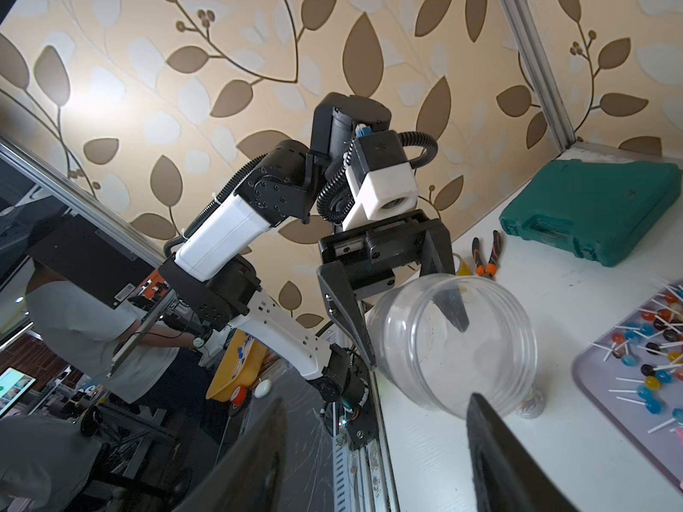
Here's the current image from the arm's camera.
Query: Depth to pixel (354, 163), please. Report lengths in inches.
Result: 7.7
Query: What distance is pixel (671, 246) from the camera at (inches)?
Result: 15.3
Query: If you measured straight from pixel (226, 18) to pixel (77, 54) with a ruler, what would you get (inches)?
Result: 12.6
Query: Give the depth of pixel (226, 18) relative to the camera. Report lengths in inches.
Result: 24.4
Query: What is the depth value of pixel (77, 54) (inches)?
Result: 25.6
